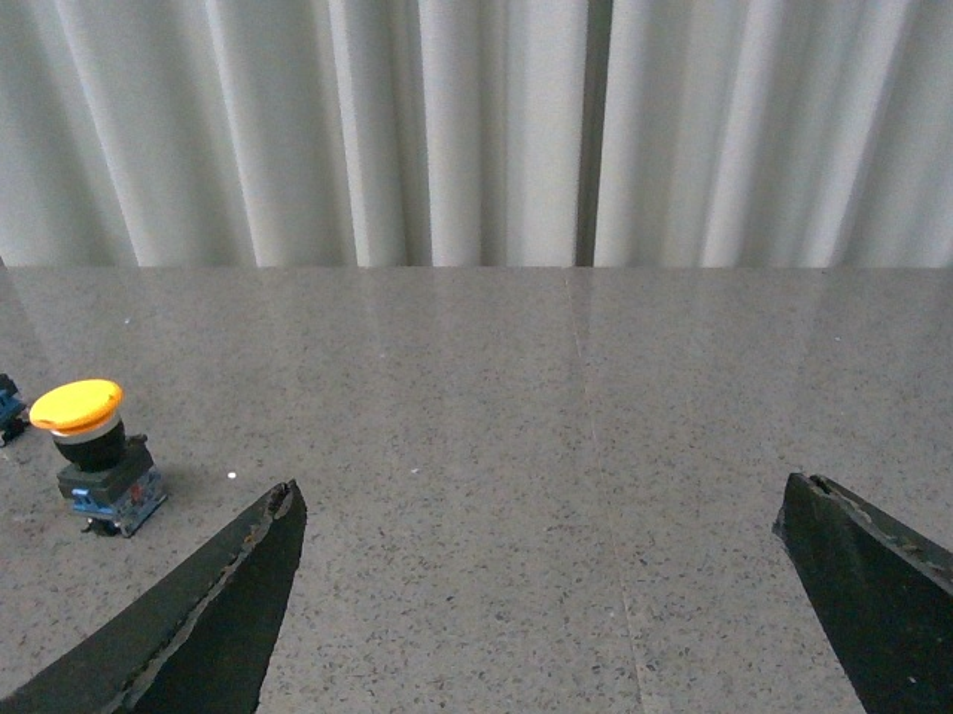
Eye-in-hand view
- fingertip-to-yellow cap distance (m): 0.26
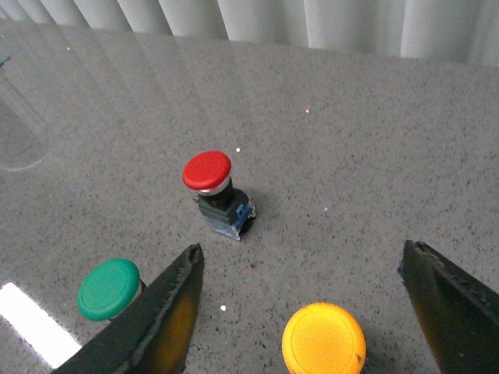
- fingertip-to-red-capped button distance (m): 0.17
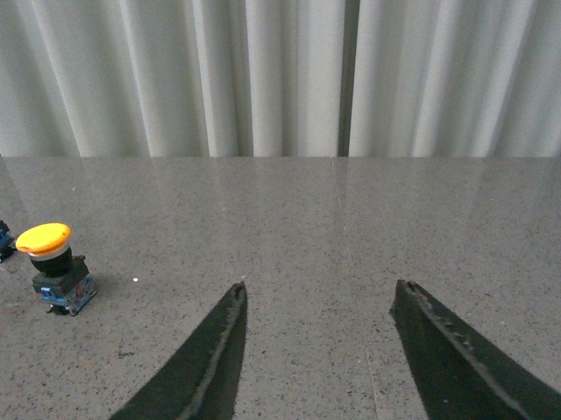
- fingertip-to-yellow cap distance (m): 0.26
